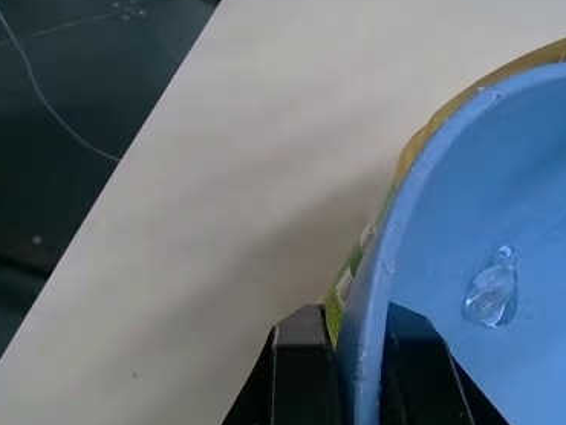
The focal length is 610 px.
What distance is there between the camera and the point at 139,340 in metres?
0.256

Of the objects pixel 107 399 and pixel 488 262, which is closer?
pixel 488 262

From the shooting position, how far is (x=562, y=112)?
4.00 inches

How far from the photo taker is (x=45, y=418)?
0.230 m

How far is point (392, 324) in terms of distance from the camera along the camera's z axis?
0.077m

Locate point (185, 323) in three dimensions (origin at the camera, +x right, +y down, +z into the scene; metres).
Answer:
(-0.043, 0.049, 0.266)

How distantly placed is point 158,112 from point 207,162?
4.1 centimetres

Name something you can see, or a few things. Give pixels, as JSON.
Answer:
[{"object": "small clear drop", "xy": [490, 291]}]

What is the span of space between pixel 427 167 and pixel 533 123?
3.2 centimetres

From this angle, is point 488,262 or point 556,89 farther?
point 488,262

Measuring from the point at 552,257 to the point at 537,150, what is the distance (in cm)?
3.8

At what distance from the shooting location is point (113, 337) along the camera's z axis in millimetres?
255

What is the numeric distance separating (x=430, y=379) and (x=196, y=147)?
271 mm

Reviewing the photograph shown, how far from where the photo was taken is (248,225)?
0.305 meters

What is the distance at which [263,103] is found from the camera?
35.8 cm

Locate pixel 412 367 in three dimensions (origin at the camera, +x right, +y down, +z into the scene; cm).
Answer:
(1.5, 1.9, 7.0)

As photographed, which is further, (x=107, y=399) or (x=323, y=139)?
(x=323, y=139)

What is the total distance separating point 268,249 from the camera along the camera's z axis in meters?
0.299
